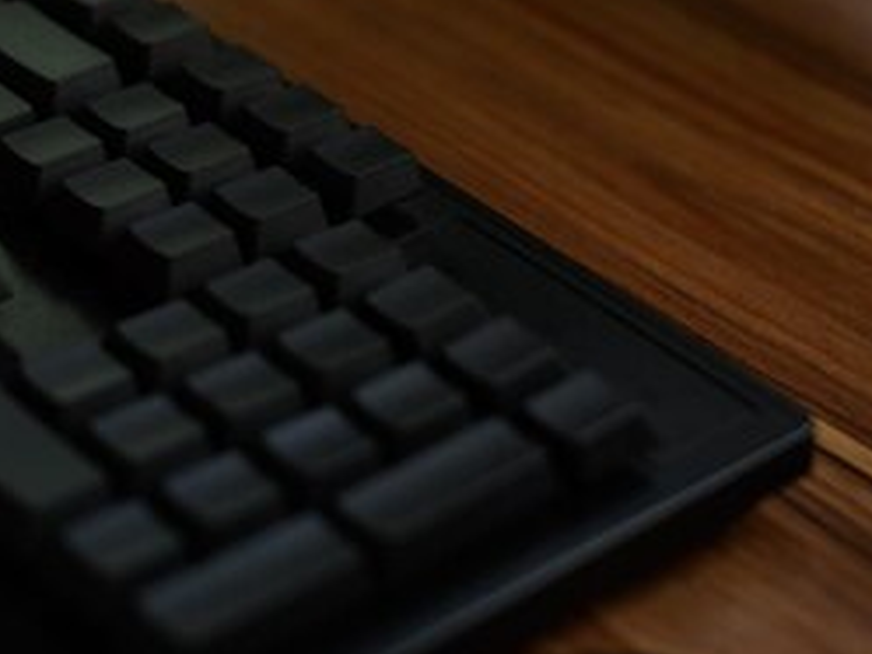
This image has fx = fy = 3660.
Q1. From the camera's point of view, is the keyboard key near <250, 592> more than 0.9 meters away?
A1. No

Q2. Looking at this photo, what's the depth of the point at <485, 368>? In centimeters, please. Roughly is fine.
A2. 60 centimeters

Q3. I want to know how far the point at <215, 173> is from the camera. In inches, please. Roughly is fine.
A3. 26 inches

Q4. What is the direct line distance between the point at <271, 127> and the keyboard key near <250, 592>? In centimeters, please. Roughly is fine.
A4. 12 centimeters

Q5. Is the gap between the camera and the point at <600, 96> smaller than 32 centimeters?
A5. No

